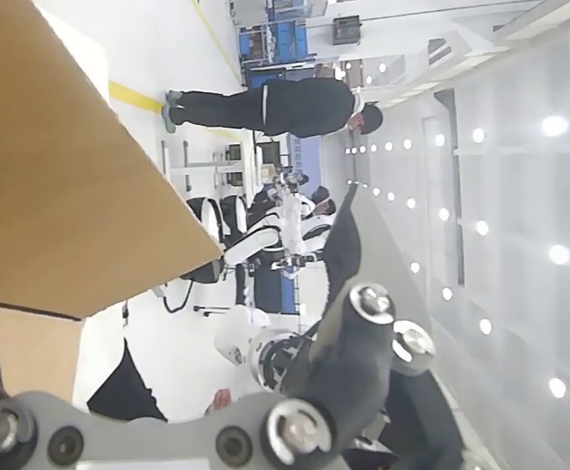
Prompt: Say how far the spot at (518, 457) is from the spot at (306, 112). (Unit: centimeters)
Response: Approximately 641.5 cm.

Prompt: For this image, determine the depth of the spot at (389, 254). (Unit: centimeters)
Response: 10.9 cm, roughly.

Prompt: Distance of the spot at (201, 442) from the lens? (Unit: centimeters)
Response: 6.8 cm or so.

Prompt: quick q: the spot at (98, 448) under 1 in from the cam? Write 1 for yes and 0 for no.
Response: 0

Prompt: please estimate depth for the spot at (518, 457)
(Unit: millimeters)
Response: That's 6934 mm.

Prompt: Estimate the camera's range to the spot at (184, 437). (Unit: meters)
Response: The spot at (184, 437) sits about 0.068 m away.

